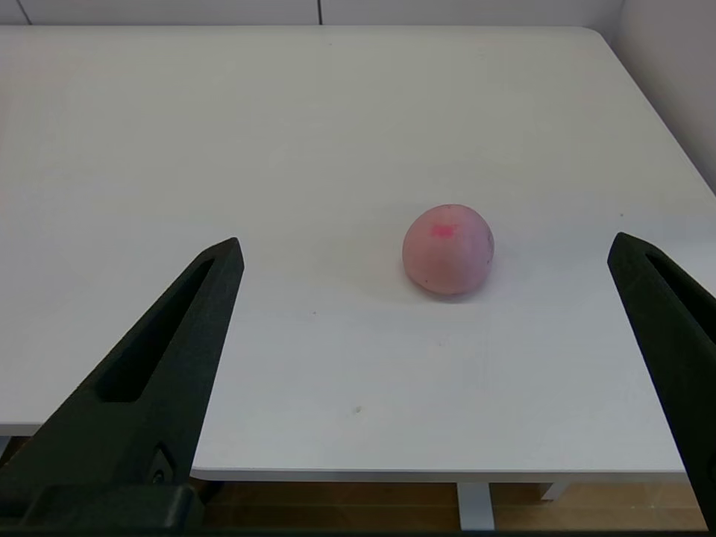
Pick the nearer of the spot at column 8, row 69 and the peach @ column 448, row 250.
The peach @ column 448, row 250
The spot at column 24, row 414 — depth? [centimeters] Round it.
26 centimeters
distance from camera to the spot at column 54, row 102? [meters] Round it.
0.49 meters
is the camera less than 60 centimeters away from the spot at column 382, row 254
Yes
